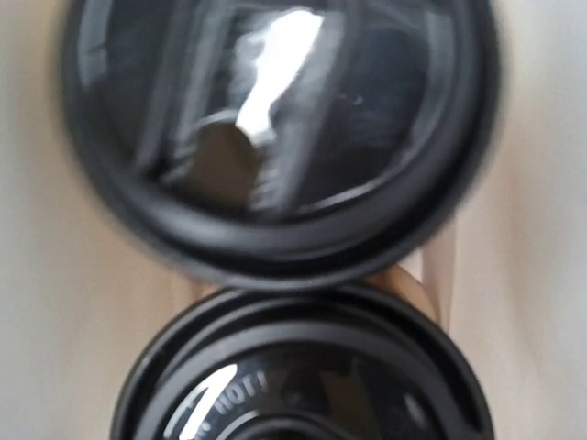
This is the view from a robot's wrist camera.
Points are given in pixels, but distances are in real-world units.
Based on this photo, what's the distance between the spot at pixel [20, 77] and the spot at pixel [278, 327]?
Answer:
21.2 centimetres
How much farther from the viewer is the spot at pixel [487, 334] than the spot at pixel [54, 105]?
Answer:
6.7 centimetres
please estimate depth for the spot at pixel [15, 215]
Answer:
22.7 centimetres
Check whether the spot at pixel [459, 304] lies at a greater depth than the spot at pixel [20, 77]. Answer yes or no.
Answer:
yes
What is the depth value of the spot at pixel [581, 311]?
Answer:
28.4 centimetres
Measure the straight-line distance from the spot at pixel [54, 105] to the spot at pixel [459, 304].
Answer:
25.0 centimetres
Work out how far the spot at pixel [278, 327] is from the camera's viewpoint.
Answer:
6.3 centimetres
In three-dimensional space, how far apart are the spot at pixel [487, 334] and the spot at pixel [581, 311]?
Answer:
7.3 centimetres
